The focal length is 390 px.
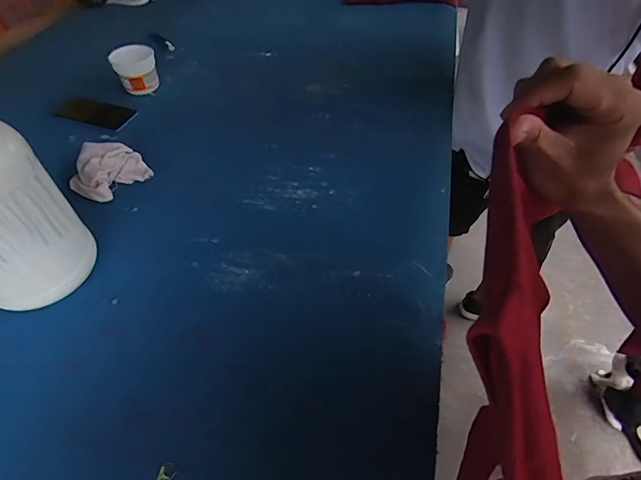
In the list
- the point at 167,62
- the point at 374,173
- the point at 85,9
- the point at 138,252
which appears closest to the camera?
the point at 138,252

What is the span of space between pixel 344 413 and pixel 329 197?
35.5 centimetres

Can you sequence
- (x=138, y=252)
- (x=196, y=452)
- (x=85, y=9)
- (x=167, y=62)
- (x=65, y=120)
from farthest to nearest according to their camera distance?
(x=85, y=9), (x=167, y=62), (x=65, y=120), (x=138, y=252), (x=196, y=452)

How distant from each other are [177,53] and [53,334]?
0.782 meters

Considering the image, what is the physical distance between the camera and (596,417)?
4.017 ft

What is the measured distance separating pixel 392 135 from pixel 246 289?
45.1cm

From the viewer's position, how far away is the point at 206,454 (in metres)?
0.429

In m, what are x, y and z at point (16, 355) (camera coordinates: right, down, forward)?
(-0.393, 0.149, 0.507)

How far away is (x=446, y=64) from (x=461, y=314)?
0.911 m

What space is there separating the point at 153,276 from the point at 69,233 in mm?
122

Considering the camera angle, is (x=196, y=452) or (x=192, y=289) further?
(x=192, y=289)

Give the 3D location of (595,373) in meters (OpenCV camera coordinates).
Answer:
(0.934, 0.453, 1.332)

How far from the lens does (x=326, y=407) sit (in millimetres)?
456

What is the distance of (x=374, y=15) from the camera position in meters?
1.122

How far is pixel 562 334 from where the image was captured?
144.0 cm

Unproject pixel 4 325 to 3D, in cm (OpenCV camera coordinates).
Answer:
(-42.5, 11.5, 52.8)

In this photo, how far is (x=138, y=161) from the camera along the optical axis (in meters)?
0.718

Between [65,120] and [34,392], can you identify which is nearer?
[34,392]

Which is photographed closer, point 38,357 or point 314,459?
point 314,459

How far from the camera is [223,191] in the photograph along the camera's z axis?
698 mm

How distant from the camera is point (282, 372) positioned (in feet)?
1.547

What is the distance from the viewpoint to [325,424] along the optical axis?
0.447 metres

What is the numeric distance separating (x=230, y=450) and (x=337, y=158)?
0.507 metres
